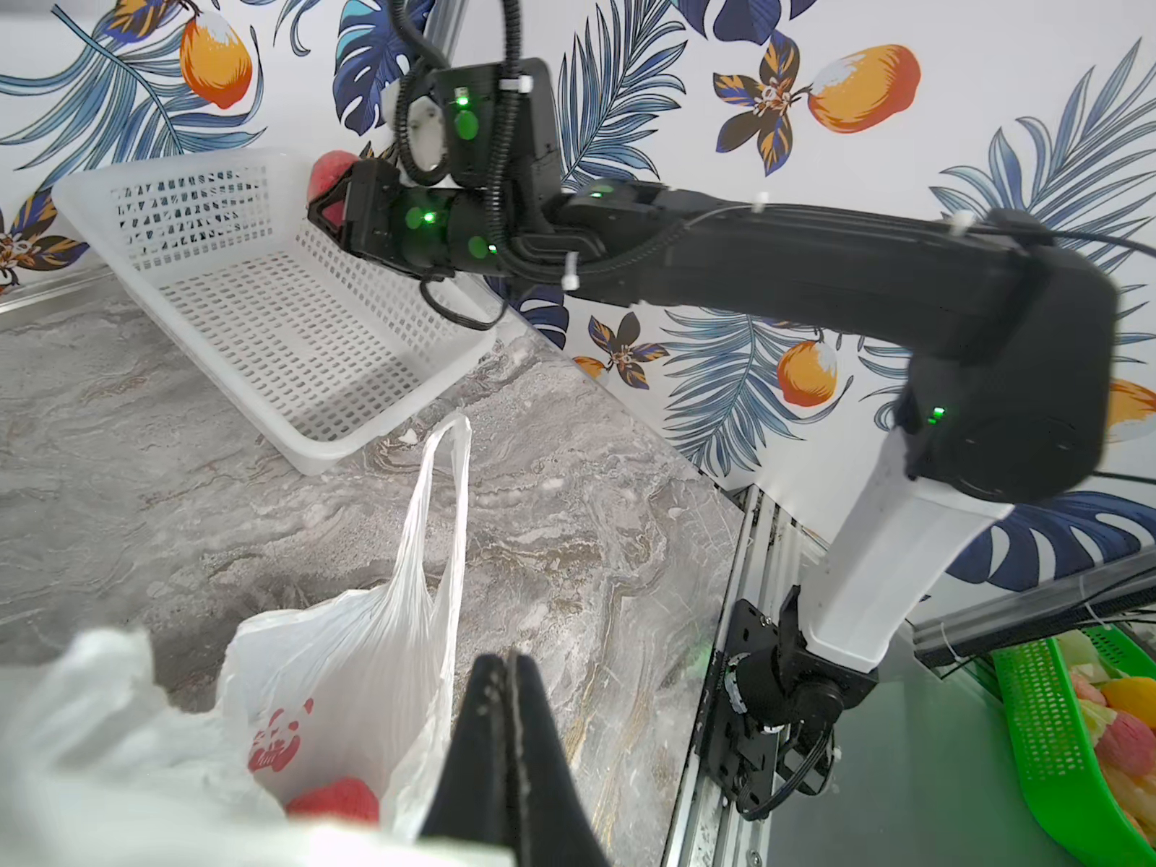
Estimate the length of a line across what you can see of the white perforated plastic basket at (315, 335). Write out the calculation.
True size ≈ 34.4 cm
Opposite edges: (160, 159), (408, 416)
Size in pixels = √((408 − 160)² + (416 − 159)²) = 357 px
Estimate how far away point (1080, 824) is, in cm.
54.0
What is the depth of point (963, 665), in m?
0.70
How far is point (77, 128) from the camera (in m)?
0.42
